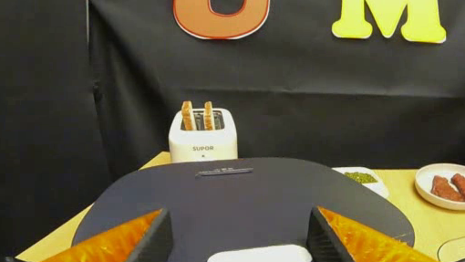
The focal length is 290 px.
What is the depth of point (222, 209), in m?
0.201
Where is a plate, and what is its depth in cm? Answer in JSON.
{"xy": [455, 186], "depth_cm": 49.9}
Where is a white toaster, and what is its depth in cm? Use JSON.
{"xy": [202, 133], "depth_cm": 51.5}
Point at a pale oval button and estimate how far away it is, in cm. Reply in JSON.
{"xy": [258, 261], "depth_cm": 13.4}
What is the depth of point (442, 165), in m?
0.578
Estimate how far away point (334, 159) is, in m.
0.799
